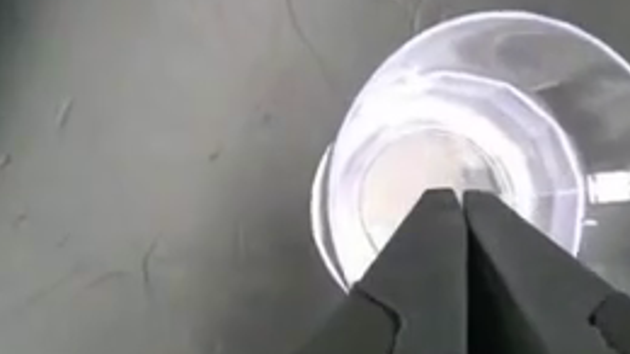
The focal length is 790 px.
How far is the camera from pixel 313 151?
0.240 meters

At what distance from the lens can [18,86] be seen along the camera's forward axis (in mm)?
235

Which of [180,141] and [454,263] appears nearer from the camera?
[454,263]

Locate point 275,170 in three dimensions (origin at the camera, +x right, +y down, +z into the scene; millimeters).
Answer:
(-12, -2, 239)

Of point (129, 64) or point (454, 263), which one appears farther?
point (129, 64)

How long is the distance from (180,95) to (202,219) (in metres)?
0.037

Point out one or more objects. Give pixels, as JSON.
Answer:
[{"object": "glass", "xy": [502, 185]}]

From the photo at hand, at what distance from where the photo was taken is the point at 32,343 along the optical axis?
0.230m

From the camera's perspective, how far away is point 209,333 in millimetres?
234

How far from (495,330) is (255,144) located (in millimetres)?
163

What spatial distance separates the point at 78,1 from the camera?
238mm

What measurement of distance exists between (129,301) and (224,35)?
8.3 centimetres

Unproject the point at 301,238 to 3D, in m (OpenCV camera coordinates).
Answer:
(-0.003, 0.018, 0.238)

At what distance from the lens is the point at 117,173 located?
0.772 feet

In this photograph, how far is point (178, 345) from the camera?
233 mm

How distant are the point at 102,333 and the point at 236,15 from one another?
10.0 centimetres

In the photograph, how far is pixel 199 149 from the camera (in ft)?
0.779
